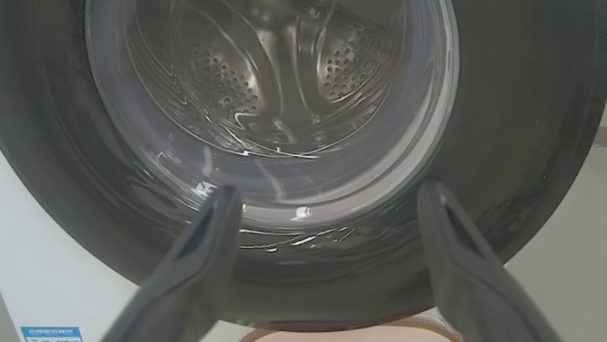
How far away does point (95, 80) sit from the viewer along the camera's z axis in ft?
1.30

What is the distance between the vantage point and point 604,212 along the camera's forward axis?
39.69 inches

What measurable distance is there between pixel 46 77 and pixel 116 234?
159 millimetres

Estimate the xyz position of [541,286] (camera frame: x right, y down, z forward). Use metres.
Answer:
(0.429, 0.209, 0.802)

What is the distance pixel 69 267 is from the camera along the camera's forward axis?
19.96 inches

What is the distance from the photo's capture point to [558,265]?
0.86m

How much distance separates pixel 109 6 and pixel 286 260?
27.1cm

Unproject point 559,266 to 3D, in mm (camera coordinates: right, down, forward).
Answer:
(492, 185, 852)

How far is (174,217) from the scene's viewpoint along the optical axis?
1.460 feet

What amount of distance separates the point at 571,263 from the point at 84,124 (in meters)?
0.88

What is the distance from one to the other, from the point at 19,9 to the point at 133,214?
0.20 metres

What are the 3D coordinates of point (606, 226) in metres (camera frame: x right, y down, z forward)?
(0.673, 0.126, 0.965)

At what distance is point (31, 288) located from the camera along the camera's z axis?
521mm

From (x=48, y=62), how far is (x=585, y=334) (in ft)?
2.71

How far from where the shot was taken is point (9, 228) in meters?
0.48

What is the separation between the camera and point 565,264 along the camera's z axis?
85.7cm

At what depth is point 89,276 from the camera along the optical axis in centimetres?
51.6
